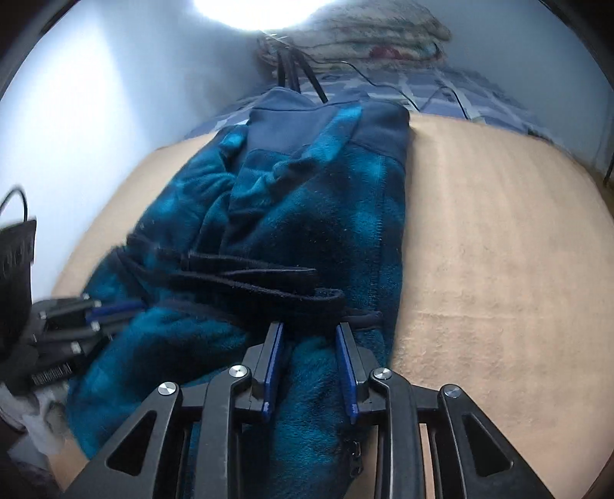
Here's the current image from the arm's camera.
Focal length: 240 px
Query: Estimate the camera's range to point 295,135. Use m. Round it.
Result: approx. 0.26 m
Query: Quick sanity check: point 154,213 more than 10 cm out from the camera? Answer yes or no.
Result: yes
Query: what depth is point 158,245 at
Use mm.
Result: approx. 176 mm
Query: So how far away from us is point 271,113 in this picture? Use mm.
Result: approx. 305 mm
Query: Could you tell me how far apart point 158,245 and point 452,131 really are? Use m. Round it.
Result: approx. 0.38 m
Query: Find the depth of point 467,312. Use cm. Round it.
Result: approx. 12 cm
